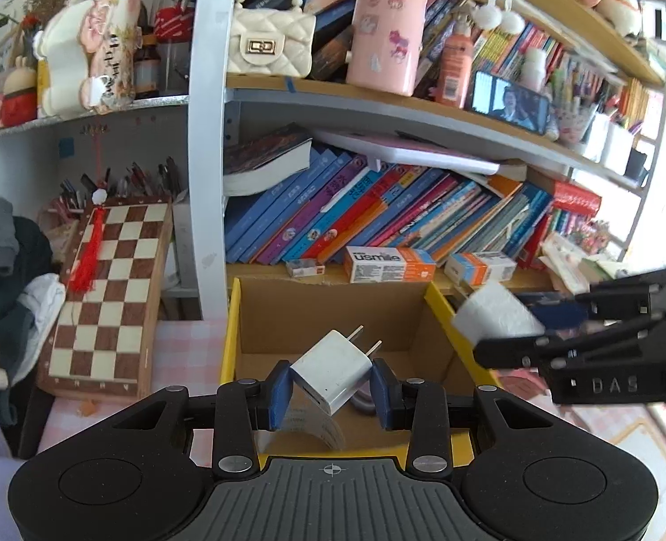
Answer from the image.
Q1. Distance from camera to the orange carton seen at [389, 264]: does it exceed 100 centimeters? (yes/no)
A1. no

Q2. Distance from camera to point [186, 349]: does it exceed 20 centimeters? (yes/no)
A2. yes

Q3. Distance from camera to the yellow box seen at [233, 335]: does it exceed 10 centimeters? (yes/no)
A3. yes

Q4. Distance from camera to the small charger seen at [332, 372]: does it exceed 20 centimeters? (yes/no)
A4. no

